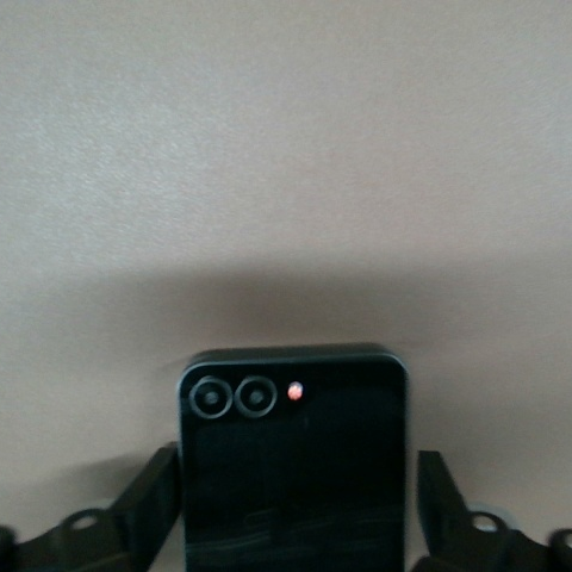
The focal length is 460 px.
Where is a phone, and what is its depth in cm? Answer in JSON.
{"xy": [294, 447], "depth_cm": 13.6}
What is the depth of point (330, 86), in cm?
14.5
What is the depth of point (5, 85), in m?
0.129
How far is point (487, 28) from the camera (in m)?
0.152
